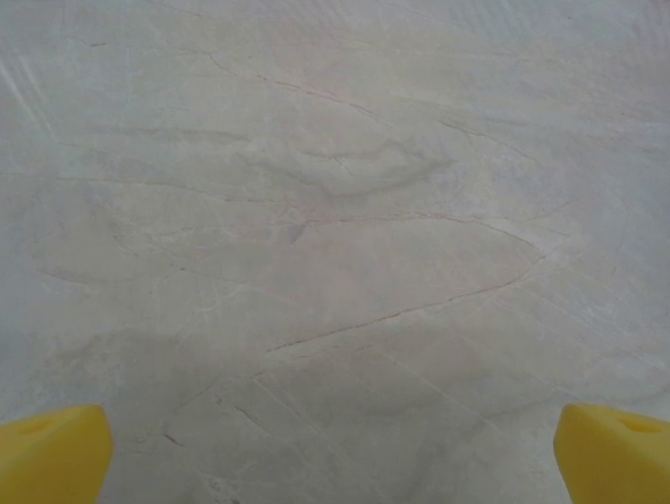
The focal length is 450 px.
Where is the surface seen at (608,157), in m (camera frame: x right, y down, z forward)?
(0.136, -0.047, 0.222)

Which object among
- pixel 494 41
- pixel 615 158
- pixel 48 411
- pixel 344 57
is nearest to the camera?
pixel 48 411

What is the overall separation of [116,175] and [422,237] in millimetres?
137

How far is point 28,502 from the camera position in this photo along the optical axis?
0.225 ft

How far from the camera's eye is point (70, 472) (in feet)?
0.260

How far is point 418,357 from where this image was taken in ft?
0.509

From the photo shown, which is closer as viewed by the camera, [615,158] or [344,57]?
[615,158]

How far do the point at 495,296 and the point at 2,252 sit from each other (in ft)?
0.628

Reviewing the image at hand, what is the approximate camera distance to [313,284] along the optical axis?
16.9 cm

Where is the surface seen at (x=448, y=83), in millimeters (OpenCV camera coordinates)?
(63, -94, 251)

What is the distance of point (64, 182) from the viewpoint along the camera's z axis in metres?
0.192

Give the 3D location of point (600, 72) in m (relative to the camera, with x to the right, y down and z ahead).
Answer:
(0.158, -0.107, 0.267)

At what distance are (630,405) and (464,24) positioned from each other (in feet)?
0.803

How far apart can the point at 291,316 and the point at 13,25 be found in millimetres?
254

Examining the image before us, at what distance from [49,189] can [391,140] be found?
156 millimetres

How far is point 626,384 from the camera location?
153 millimetres

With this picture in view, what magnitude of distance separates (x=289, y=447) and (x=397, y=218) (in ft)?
0.334

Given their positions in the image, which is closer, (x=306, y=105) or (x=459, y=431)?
(x=459, y=431)

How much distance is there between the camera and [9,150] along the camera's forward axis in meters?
0.201

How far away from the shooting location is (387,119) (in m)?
0.229

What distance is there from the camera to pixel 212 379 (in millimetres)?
146

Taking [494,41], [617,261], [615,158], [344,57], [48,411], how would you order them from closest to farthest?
[48,411] → [617,261] → [615,158] → [344,57] → [494,41]

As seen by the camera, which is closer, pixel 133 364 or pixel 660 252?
pixel 133 364
